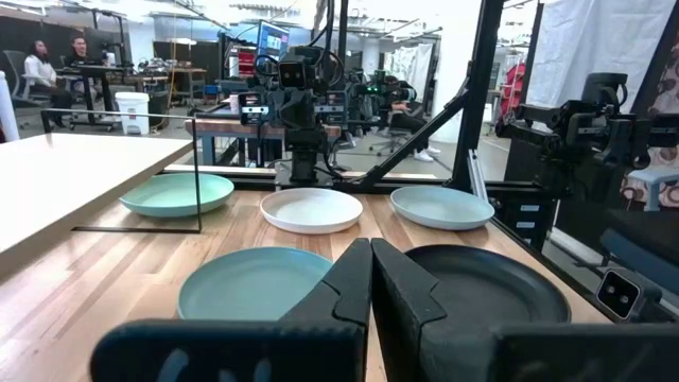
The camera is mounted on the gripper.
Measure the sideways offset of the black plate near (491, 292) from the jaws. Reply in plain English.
Looks like 0.177 meters right.
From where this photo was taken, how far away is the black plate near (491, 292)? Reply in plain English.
0.430 meters, roughly.
